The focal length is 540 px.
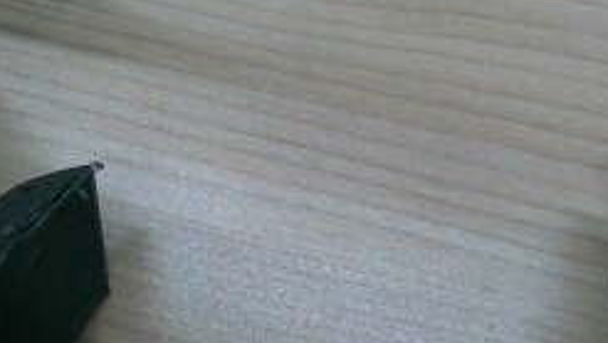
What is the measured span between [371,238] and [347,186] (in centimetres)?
1.1

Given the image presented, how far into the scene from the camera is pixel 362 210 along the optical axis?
102mm

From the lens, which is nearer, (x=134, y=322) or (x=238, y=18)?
(x=134, y=322)

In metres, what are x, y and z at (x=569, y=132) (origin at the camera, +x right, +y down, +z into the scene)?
(0.054, -0.008, 0.108)

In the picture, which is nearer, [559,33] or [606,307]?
[606,307]

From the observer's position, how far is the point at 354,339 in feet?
0.305

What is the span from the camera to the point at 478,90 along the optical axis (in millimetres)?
113

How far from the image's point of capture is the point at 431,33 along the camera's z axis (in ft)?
0.392

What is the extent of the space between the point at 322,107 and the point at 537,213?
0.047 metres

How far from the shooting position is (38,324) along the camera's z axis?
0.068 m

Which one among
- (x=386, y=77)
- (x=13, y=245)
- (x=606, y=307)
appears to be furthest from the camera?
(x=386, y=77)

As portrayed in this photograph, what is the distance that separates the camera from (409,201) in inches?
4.05

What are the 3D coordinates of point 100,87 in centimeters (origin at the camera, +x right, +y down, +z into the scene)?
(-4.4, -1.8, 11.6)

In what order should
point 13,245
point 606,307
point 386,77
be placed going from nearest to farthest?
point 13,245 → point 606,307 → point 386,77

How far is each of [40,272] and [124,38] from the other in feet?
0.225

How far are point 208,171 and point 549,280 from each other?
0.067 meters

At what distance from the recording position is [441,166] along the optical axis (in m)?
0.106

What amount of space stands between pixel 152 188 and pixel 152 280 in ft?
0.059

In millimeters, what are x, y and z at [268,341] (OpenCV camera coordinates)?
(-6, 29, 93)

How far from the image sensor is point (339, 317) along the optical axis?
0.094 meters

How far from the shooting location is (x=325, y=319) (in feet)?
0.309

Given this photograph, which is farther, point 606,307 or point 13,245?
point 606,307
